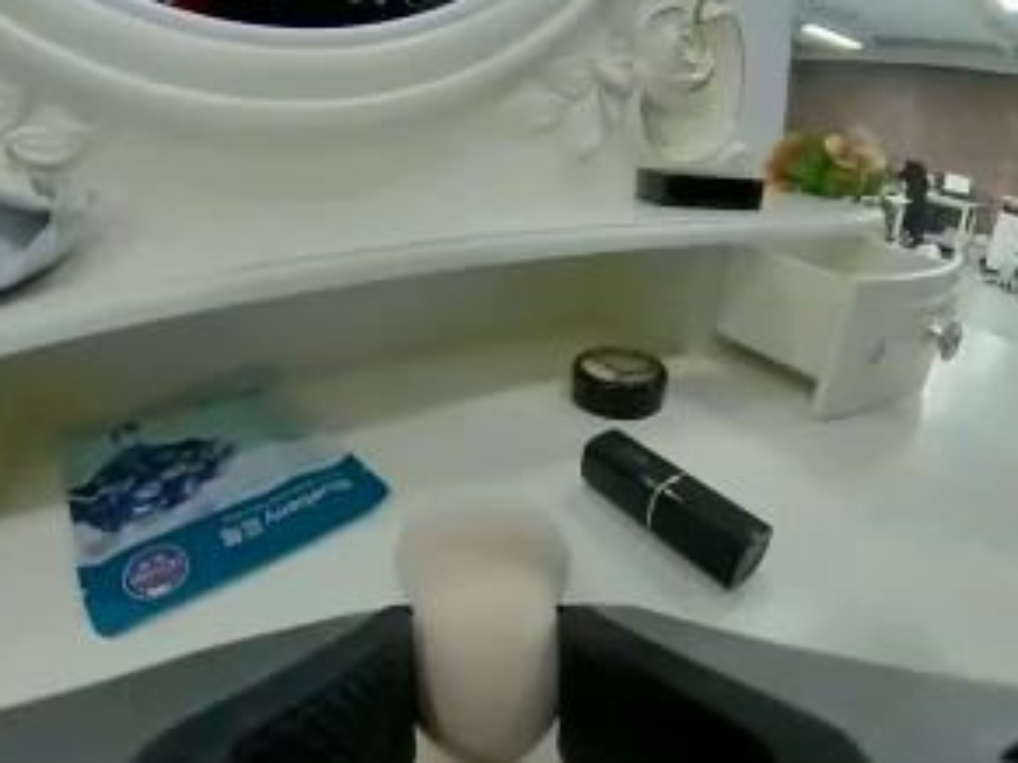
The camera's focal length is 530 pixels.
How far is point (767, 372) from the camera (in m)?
0.29
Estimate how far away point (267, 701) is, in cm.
6.1
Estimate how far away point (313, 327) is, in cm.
28.3
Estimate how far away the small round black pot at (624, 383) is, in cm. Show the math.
Real size ≈ 4.8 cm
Edge pixels: (571, 385), (666, 385)
Size in the image = 666 - 571 = 95 px
Depth = focal length * real size / size in the image = 530 * 4.8 / 95 = 26.8 cm
